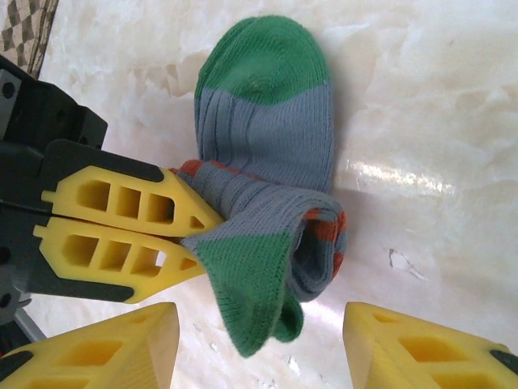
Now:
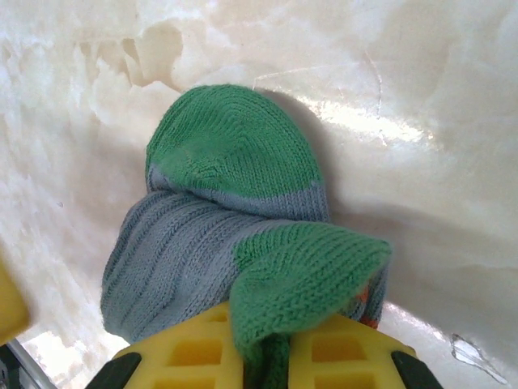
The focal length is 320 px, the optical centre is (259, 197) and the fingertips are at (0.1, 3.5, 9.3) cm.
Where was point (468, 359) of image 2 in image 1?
[400, 265]
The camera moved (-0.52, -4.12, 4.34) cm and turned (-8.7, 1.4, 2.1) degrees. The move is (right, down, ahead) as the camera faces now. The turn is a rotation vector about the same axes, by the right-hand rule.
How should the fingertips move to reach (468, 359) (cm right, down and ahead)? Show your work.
Match in image 1: (400, 265)
Lens distortion: small
Without the rotation = (400, 265) rotated by (8.7, -1.4, -2.1) degrees = (390, 210)
Parallax in y = 210 − 359 = -149 px
Pixels from centre = 210 − 197 = 13 px
Depth = (focal length × move down − pixels from centre × move ahead) / parallax = (320 × (-4.12) − 13 × 4.34) / (-149) = (-1318.4 − 56.42) / (-149) = -1374.82 / (-149) = 9.2 cm
Right of the camera = (x − centre x) × depth / focal length = (468 − 259) × 9.2 / 320 = 6.0 cm
Down from the camera = (y − centre y) × depth / focal length = (359 − 197) × 9.2 / 320 = 4.7 cm
From the fingertips = (right, down, depth) − fingertips = (6.0, 4.7, 9.2) − (0.1, 3.5, 9.3) = (5.9, 1.2, -0.1) cm
Between the fingers? no
